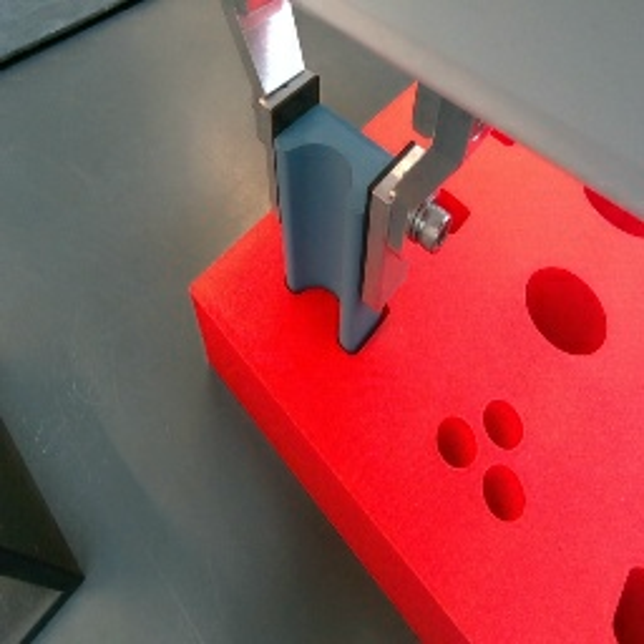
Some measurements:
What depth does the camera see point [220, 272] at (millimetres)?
around 174 mm
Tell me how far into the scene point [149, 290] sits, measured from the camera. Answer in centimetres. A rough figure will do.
around 23 cm
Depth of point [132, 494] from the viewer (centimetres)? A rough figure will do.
around 18 cm
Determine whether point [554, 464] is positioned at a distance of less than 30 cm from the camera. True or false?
true
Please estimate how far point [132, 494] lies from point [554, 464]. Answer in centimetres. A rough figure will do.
around 18 cm
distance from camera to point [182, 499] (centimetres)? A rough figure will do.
around 18 cm
